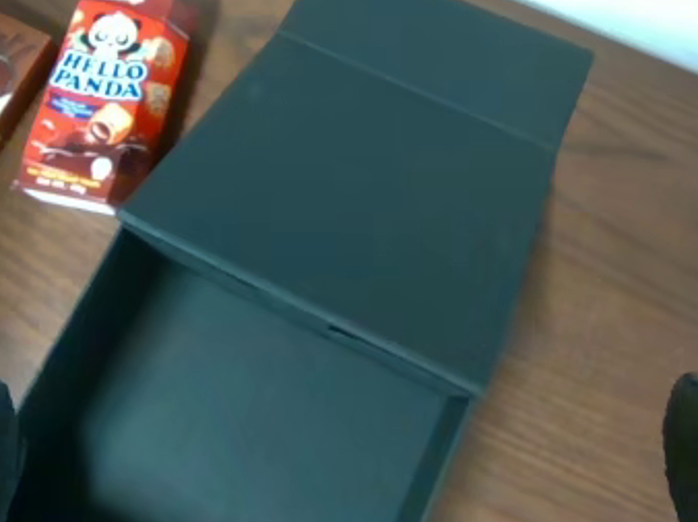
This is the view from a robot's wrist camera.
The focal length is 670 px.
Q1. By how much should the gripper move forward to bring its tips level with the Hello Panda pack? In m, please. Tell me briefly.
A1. 0.294 m from the fingertips.

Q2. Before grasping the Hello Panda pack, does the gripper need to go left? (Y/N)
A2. Y

